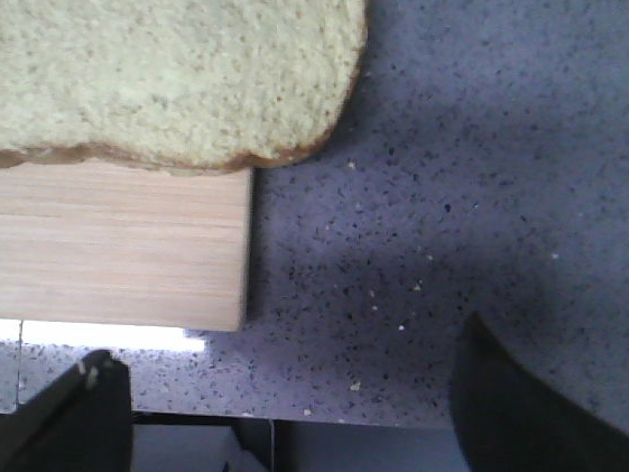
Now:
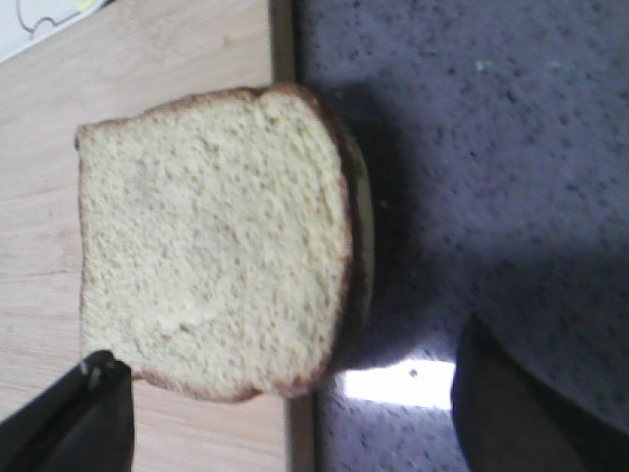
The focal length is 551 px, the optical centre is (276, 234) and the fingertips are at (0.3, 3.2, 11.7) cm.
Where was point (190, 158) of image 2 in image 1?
out of view
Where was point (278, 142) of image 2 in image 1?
out of view
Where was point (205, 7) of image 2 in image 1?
out of view
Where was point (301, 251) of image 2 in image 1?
[317, 38]
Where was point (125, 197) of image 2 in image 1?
out of view
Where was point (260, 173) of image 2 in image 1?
out of view
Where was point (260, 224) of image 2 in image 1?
[275, 8]
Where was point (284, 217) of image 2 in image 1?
[303, 6]
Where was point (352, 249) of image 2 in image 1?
[365, 43]
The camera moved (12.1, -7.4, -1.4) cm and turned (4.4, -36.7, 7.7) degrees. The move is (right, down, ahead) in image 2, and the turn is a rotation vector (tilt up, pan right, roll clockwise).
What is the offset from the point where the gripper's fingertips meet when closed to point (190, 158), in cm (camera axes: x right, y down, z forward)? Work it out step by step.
In image 1: out of view, so can't triangulate
Depth ≈ 21.3 cm
Right of the camera = (x - centre x) · depth / focal length = (190 - 276) · 21.3 / 551 = -3.3 cm
Down from the camera = (y - centre y) · depth / focal length = (158 - 234) · 21.3 / 551 = -2.9 cm
From the fingertips = (right, down, depth) - fingertips = (-3.3, -2.9, 21.3) - (0.3, 3.2, 11.7) = (-3.6, -6.1, 9.6) cm
Would closing now pinch that exact spot? no
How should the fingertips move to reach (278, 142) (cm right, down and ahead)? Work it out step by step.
In image 1: out of view, so can't triangulate
Depth ≈ 18.6 cm
Right of the camera = (x - centre x) · depth / focal length = (278 - 276) · 18.6 / 551 = 0.1 cm
Down from the camera = (y - centre y) · depth / focal length = (142 - 234) · 18.6 / 551 = -3.1 cm
From the fingertips = (right, down, depth) - fingertips = (0.1, -3.1, 18.6) - (0.3, 3.2, 11.7) = (-0.2, -6.3, 6.9) cm
Would closing now pinch that exact spot? no
